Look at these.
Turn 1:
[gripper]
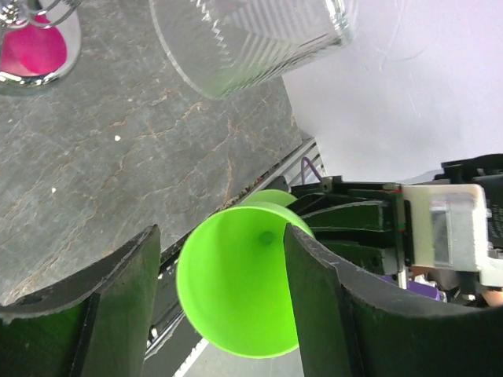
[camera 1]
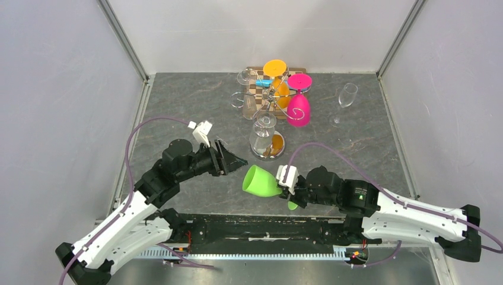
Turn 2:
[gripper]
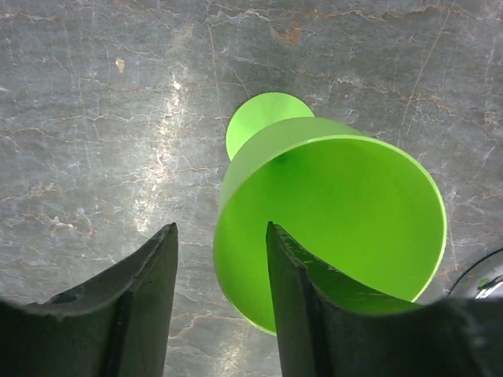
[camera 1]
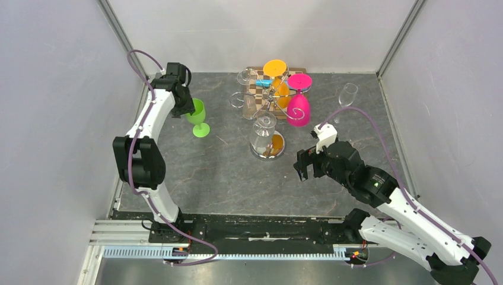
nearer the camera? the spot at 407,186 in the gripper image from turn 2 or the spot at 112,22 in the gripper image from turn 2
The spot at 407,186 in the gripper image from turn 2.
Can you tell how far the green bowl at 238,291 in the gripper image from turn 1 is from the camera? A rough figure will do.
9 in.
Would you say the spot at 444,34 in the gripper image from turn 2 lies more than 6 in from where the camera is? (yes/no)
Yes.
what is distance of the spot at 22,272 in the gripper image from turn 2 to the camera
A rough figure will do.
12 in.
